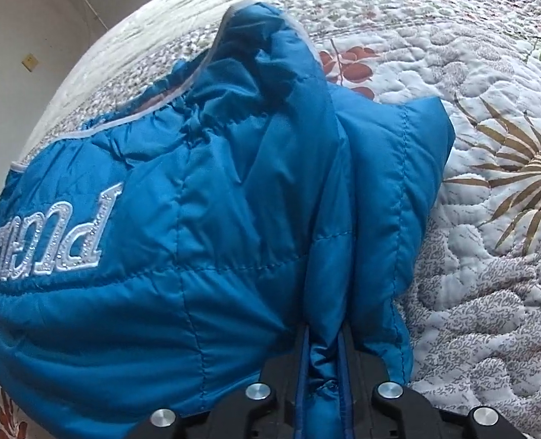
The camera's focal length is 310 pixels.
Prompt: What distance is point (224, 438) from the camera at, in millimetres?
Response: 56 millimeters.

Prompt: Estimate how far from the lens point (416, 299) is. In millimetres, please.
Response: 117 millimeters.

Prompt: Estimate the extra distance from the camera to point (211, 91) compared with point (160, 255). In millimetres, please.
Response: 42 millimeters.

Prompt: Tell me whether point (91, 245) is closer to the camera than point (214, 273). Return a boolean.
Response: False

Prompt: In this picture, how far from the camera is point (346, 171), in millimetres?
Response: 115 millimeters.

